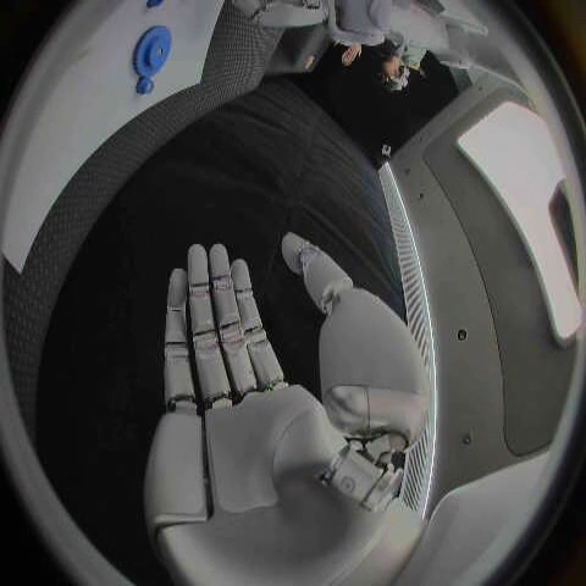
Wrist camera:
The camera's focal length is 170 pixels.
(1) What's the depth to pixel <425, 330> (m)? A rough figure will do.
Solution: About 1.21 m
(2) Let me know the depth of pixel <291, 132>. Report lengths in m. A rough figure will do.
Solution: About 1.21 m
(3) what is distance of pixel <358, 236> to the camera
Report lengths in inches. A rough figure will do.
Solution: About 51 in
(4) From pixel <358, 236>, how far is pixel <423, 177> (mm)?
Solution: About 1509 mm
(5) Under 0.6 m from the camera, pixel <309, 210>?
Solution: No
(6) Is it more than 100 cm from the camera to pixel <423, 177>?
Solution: Yes
